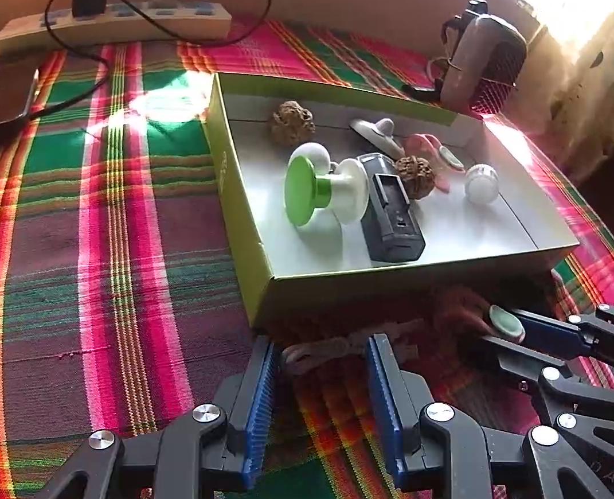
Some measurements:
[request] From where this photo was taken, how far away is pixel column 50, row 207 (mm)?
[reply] That's 138 mm.
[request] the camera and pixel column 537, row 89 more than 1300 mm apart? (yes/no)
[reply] no
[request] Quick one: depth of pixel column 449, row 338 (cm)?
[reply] 15.4 cm or so.
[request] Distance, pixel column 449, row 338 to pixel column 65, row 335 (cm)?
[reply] It comes to 16.6 cm.
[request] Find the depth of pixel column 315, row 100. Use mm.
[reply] Looks like 223 mm.
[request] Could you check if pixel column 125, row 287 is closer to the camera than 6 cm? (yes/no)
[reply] no
